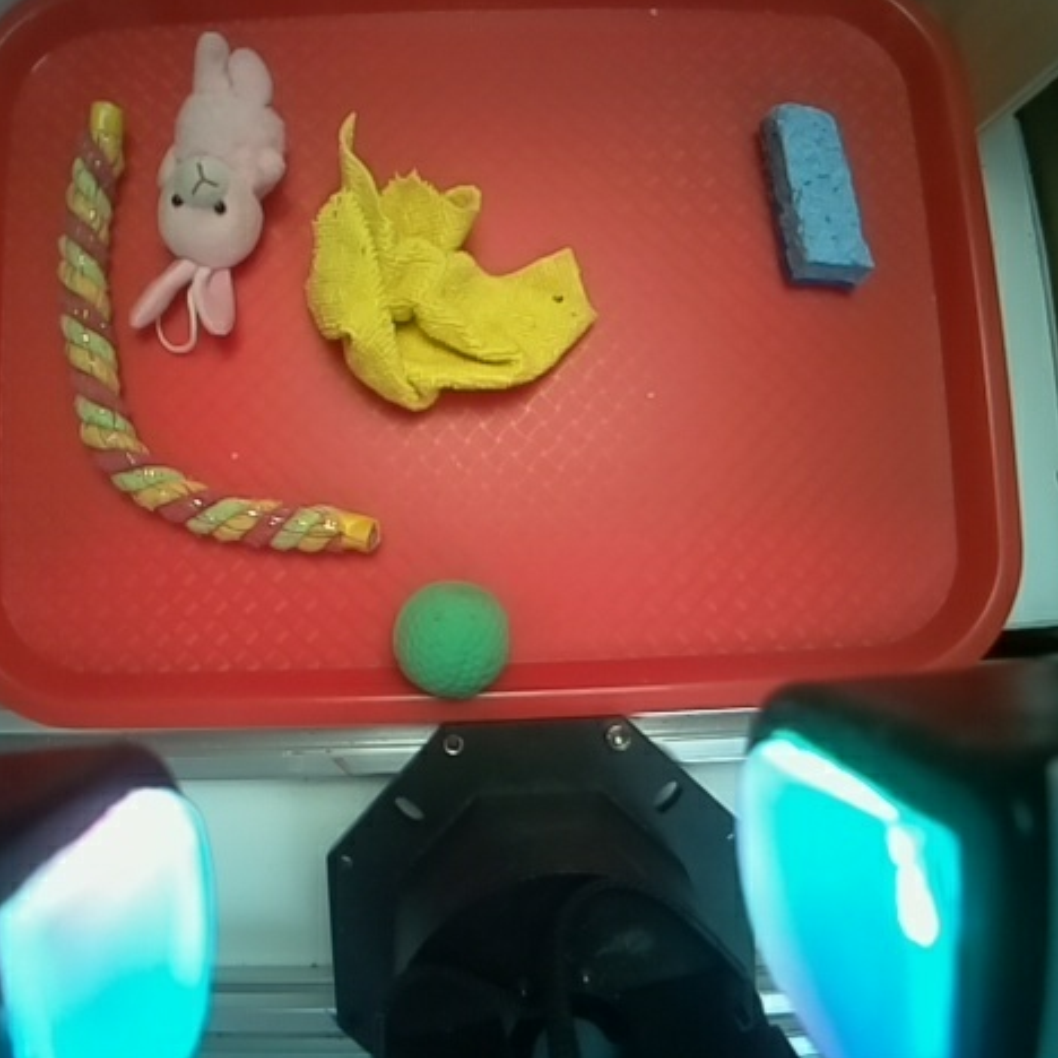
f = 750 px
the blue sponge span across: 0.032 m
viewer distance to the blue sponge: 0.283 m
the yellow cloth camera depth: 0.262 m
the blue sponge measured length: 0.073 m
